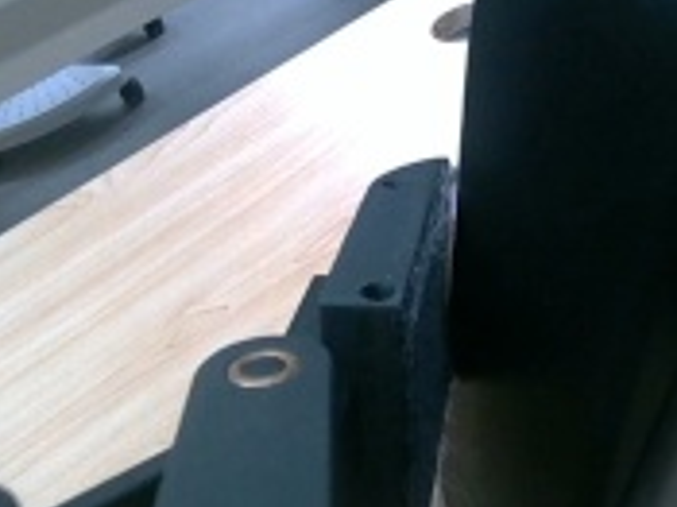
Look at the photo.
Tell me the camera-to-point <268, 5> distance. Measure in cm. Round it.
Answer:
218
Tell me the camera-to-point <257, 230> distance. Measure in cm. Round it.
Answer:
46
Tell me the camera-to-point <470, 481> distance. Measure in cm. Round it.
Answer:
10
